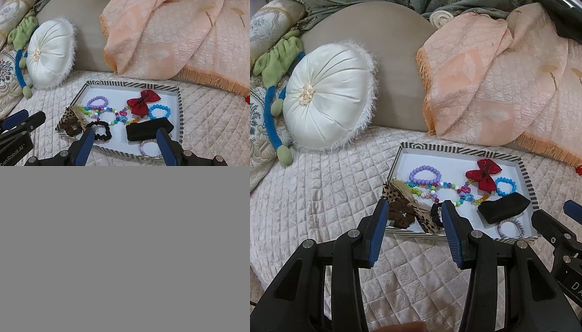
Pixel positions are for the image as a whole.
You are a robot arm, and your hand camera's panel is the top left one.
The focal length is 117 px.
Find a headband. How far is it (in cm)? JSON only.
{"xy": [147, 129], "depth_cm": 26.2}
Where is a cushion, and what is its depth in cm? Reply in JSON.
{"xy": [51, 57], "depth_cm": 42.2}
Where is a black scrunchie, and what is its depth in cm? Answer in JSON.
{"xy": [101, 130], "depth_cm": 30.8}
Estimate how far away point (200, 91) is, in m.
0.359
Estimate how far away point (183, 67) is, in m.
0.357
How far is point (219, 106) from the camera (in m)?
0.299
